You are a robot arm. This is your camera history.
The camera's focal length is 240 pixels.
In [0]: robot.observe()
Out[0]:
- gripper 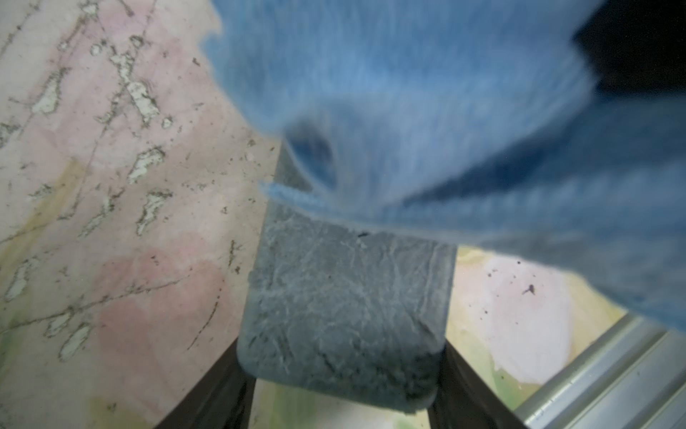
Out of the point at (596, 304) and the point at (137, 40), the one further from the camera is the point at (596, 304).
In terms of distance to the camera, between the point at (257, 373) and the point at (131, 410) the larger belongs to the point at (131, 410).
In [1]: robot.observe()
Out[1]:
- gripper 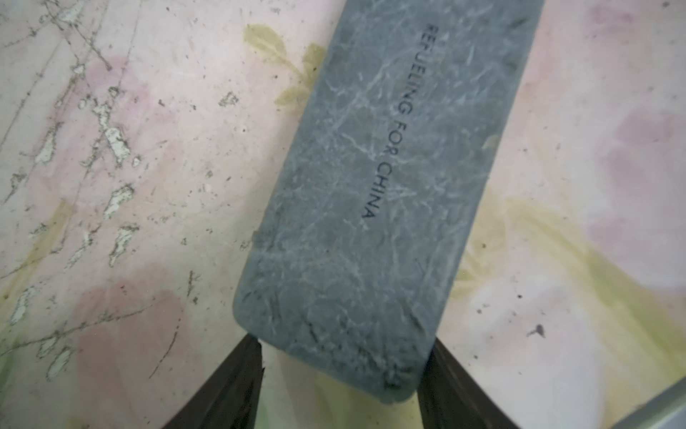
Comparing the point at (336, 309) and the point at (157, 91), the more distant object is the point at (157, 91).
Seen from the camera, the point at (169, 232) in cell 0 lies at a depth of 106 millimetres.
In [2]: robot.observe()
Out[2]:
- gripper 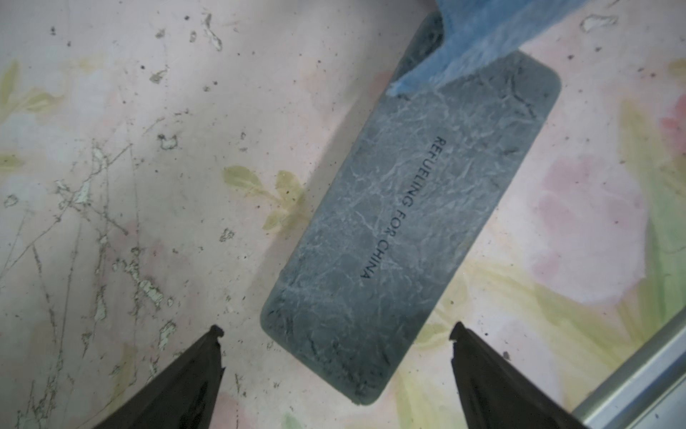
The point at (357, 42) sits 140 millimetres from the camera.
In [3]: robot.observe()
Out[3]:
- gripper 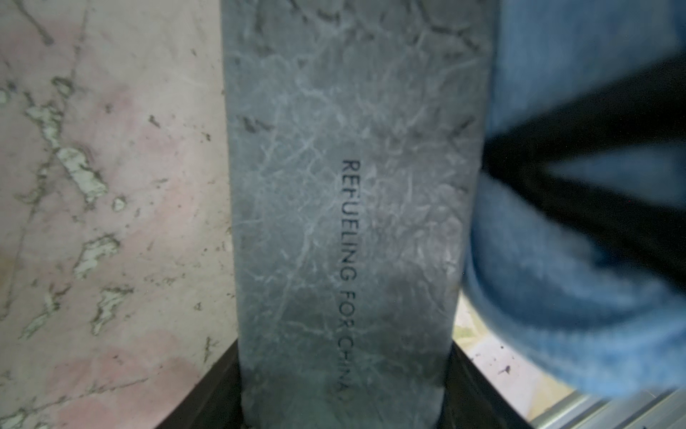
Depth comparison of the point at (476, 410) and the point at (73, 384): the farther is the point at (73, 384).
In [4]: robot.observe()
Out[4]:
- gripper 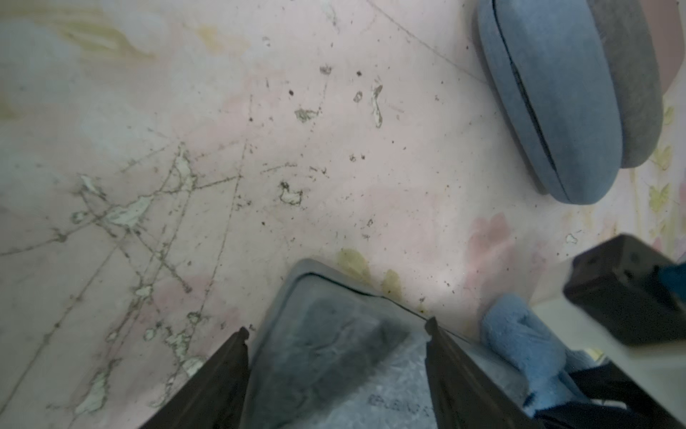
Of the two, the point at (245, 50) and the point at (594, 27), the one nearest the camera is the point at (245, 50).
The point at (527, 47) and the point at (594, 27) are 54 millimetres apart.
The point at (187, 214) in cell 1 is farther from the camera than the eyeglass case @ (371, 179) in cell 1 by 35 millimetres.
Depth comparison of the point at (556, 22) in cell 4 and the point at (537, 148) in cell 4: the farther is the point at (537, 148) in cell 4.
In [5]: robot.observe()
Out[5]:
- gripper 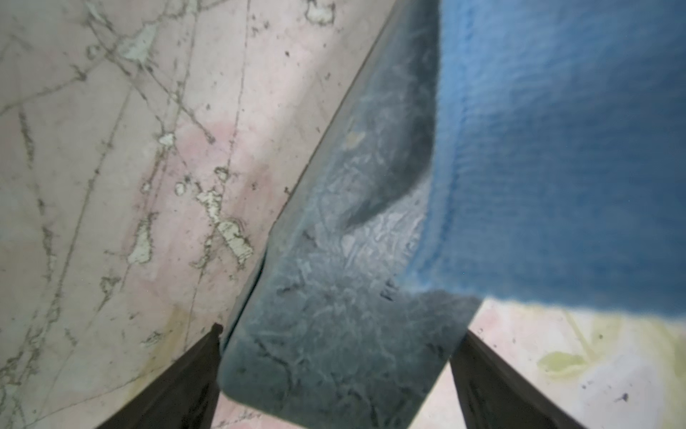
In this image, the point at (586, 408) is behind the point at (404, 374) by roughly 52 millimetres.
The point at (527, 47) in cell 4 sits 137 millimetres from the camera.
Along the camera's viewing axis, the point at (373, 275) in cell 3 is 62 millimetres out.
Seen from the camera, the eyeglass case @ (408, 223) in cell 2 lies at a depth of 105 millimetres.
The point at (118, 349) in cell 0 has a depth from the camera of 100 millimetres.
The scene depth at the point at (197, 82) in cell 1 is 120 millimetres.
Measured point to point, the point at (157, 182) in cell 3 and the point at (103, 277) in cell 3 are 36 millimetres apart.
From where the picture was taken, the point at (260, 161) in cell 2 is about 144 millimetres away.
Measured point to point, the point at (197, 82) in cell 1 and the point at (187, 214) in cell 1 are 62 millimetres apart.
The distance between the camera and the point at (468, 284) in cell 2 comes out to 137 millimetres.
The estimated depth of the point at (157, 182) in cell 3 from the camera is 80 millimetres.
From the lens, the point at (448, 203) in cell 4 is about 157 millimetres away.
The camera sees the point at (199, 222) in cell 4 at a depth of 105 millimetres.
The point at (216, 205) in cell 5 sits 94 millimetres from the camera.
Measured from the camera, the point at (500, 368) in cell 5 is 69 millimetres away.
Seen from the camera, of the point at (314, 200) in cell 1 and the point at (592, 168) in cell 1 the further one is the point at (592, 168) in cell 1.
